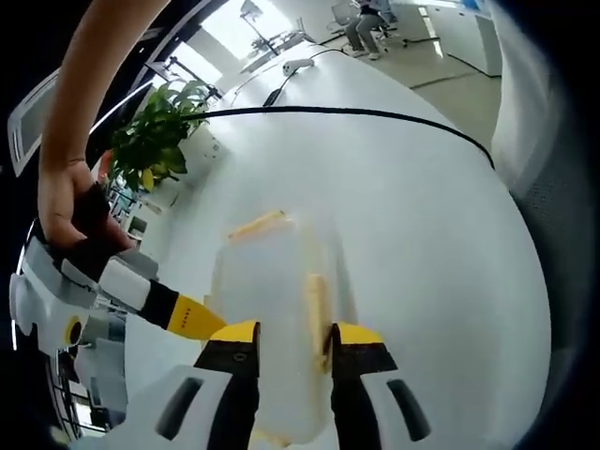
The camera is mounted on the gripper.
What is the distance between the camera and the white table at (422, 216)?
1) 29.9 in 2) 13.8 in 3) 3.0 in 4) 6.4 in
4) 6.4 in
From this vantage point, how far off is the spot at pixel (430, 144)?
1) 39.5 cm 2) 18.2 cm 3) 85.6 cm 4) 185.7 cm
2) 18.2 cm
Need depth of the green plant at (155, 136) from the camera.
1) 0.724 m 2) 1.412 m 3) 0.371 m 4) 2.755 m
3) 0.371 m
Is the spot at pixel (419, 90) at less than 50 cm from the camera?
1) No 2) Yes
1) No
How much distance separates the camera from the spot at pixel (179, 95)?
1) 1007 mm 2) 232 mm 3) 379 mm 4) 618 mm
3) 379 mm
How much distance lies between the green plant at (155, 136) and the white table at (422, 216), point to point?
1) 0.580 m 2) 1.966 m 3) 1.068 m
1) 0.580 m
